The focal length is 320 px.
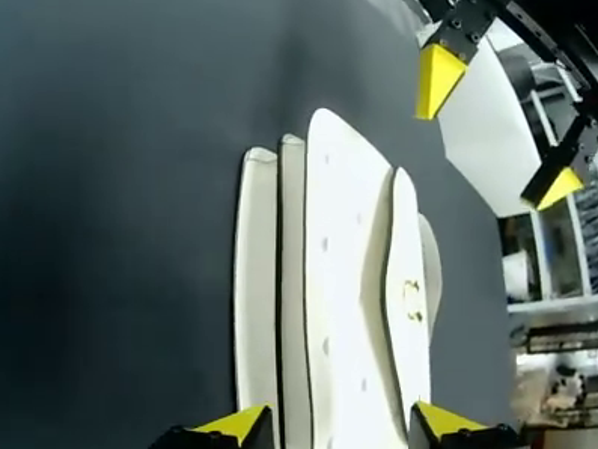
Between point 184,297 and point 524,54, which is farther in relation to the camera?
point 524,54

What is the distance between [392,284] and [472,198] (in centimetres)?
45.6

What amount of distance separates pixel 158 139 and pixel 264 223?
81 mm

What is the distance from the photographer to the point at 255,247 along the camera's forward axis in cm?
18.4

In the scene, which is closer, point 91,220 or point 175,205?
point 91,220

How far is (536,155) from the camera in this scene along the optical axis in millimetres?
430

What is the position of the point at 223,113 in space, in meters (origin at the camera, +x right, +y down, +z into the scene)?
(-0.050, -0.074, 0.198)

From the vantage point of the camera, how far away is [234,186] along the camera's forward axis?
18.9 cm

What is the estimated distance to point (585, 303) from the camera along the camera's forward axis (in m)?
1.52

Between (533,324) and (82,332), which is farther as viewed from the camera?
(533,324)

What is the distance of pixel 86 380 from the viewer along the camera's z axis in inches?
4.11

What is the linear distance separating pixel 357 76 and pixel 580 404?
383.2 cm

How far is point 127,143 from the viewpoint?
0.489 feet

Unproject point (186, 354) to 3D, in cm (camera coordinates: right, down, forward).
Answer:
(-5.7, 6.1, 14.0)

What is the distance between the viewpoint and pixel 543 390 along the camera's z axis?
236.3 cm

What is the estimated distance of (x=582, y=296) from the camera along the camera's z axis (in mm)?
1603

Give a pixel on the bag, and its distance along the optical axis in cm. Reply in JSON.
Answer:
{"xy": [339, 350], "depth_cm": 13.4}

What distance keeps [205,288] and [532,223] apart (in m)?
2.88
